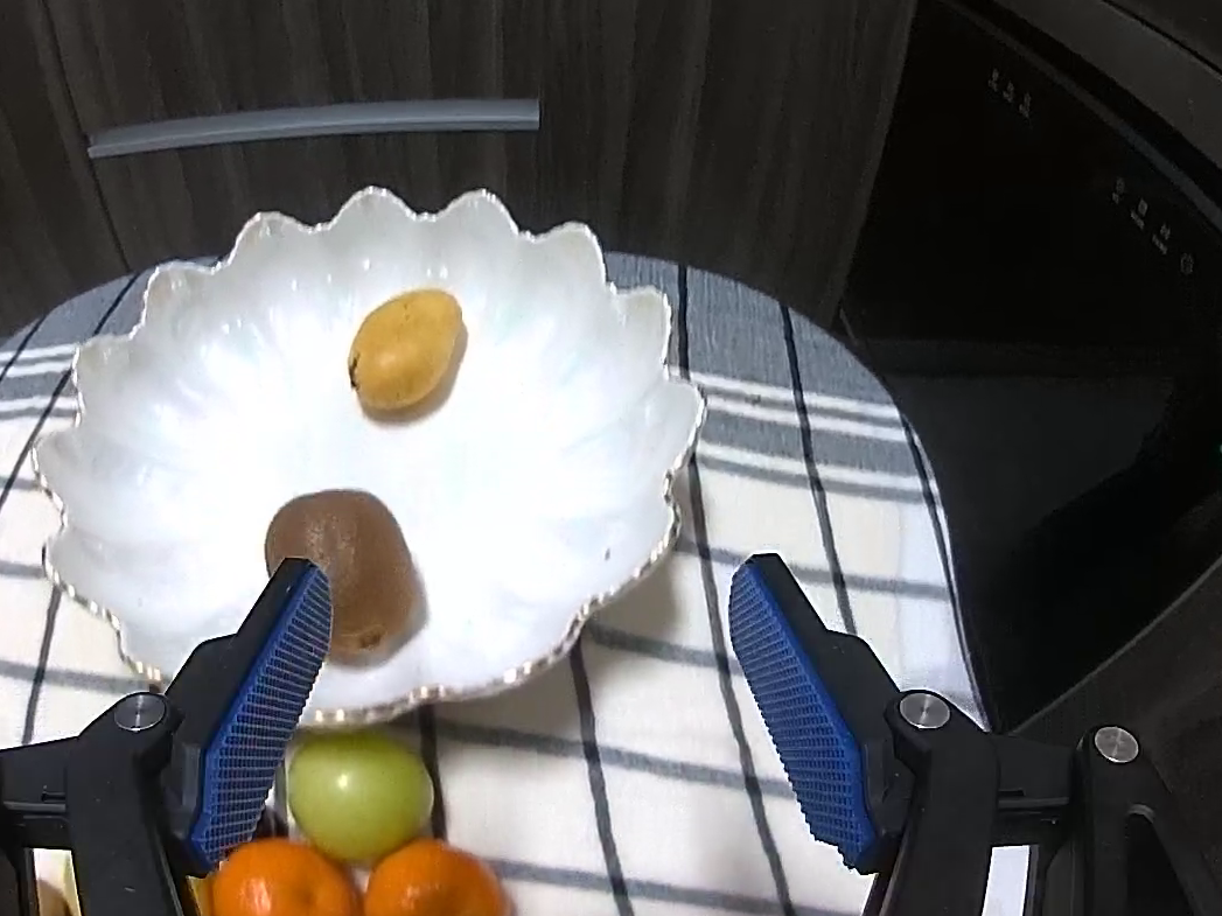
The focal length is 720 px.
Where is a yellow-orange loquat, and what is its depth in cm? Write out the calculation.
Location: (405, 352)
Edge pixels: (383, 304), (432, 396)
Span in pixels = √((432 − 383)² + (396 − 304)²) = 104 px
True span ≈ 5.2 cm
Distance from the camera = focal length × true span ÷ span in pixels = 720 × 5.2 ÷ 104 = 36.0 cm
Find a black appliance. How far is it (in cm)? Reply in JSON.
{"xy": [1103, 298], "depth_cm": 38.7}
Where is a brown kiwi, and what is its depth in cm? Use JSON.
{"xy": [350, 572], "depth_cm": 24.1}
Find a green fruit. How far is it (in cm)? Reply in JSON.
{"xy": [358, 794], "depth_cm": 19.3}
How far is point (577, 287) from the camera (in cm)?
35.3
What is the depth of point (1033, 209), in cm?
46.6
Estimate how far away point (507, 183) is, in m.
0.83
